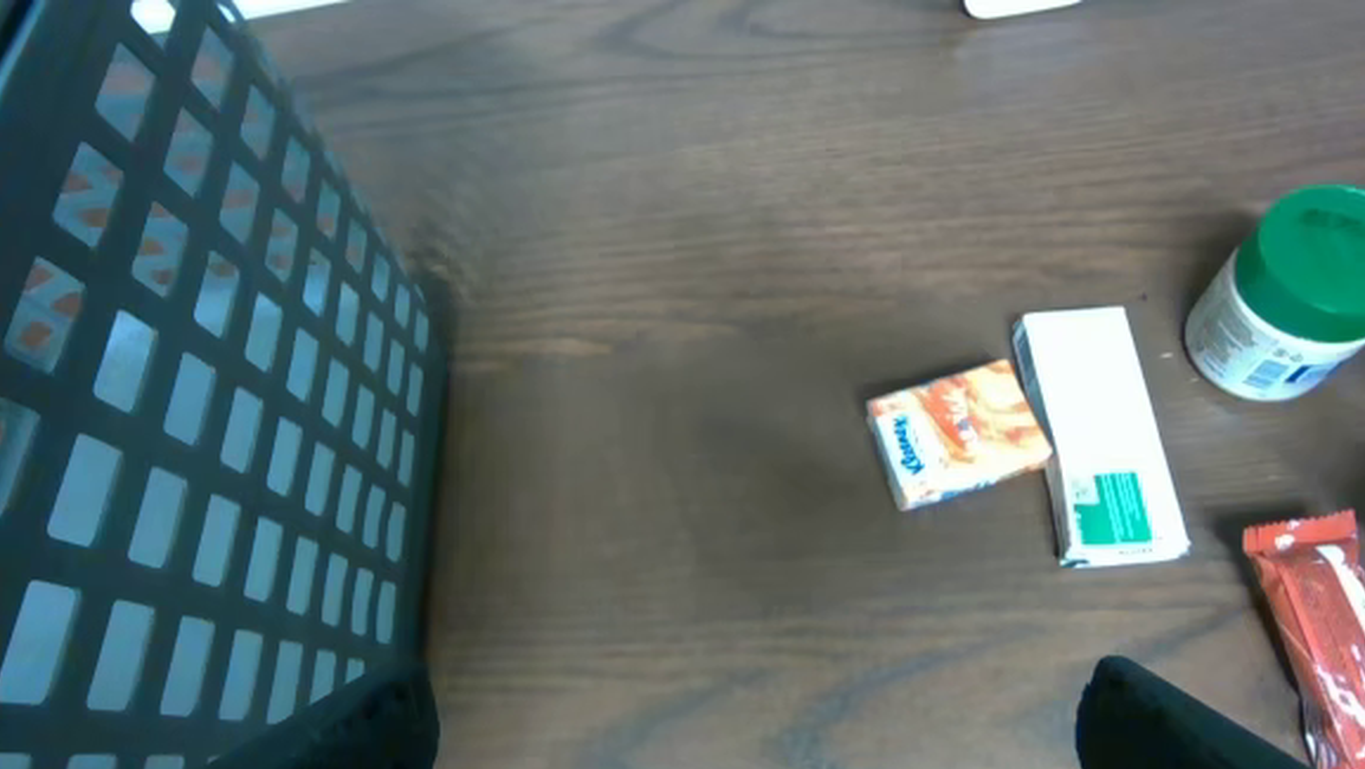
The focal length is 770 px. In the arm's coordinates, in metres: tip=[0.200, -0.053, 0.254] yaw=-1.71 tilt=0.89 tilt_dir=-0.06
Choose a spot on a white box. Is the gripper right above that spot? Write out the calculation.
White box: at (1120, 528)
Spot straight below the gripper: (811, 756)
Error right in the picture: about 0.140 m
Error up in the picture: about 0.093 m
Picture right, in the arm's axes = (cos(yaw), sin(yaw)) = (cos(-1.71), sin(-1.71)) = (-0.139, -0.990)
Picture up, in the arm's axes = (-sin(yaw), cos(yaw)) = (0.990, -0.139)
Move = error right * picture right + error up * picture up = 0.140 * (-0.139, -0.990) + 0.093 * (0.990, -0.139) = (0.073, -0.152) m
Goal = tip + move = (0.200, -0.053) + (0.073, -0.152) = (0.273, -0.205) m
Distance to move = sqrt(0.073^2 + (-0.152)^2) = 0.169 m
Lined up (within 0.02 m)? 0.169 >= 0.02, so no
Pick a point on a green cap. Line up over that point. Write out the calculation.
Green cap: at (1335, 256)
Spot straight below the gripper: (811, 756)
Error right in the picture: about 0.223 m
Error up in the picture: about 0.188 m
Picture right, in the arm's axes = (cos(yaw), sin(yaw)) = (cos(-1.71), sin(-1.71)) = (-0.139, -0.990)
Picture up, in the arm's axes = (-sin(yaw), cos(yaw)) = (0.990, -0.139)
Move = error right * picture right + error up * picture up = 0.223 * (-0.139, -0.990) + 0.188 * (0.990, -0.139) = (0.155, -0.247) m
Goal = tip + move = (0.200, -0.053) + (0.155, -0.247) = (0.355, -0.300) m
Distance to move = sqrt(0.155^2 + (-0.247)^2) = 0.292 m
Lined up before the move (within 0.02 m)? 0.292 >= 0.02, so no
